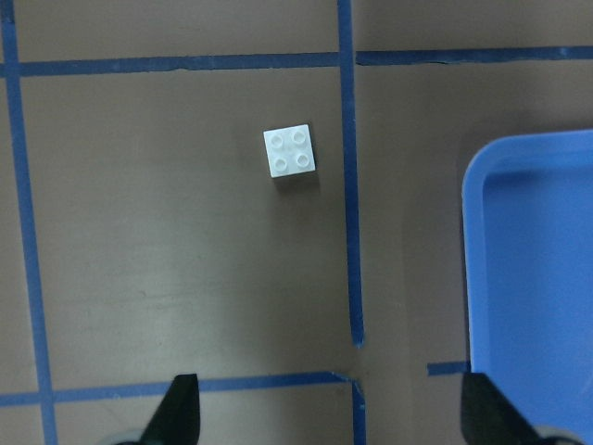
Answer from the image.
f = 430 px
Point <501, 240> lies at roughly 12.8 in from the camera.
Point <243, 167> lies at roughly 12.5 in from the camera.
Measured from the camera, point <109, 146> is 12.2 in away.
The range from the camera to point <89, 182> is 12.3 in.
